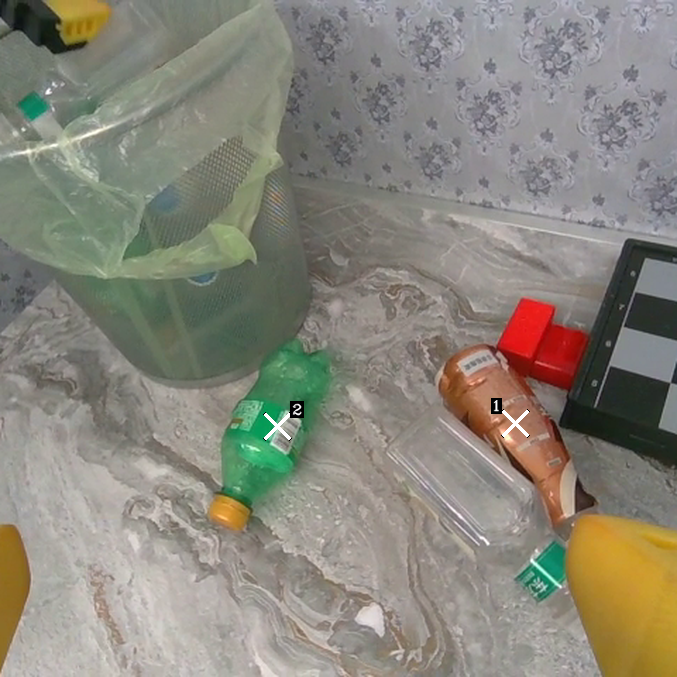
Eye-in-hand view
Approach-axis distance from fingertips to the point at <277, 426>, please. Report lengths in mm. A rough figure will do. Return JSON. {"result_mm": 285}
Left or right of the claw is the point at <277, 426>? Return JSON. {"result": "left"}
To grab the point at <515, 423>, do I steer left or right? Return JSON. {"result": "right"}
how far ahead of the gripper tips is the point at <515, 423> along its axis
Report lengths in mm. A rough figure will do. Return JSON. {"result_mm": 251}
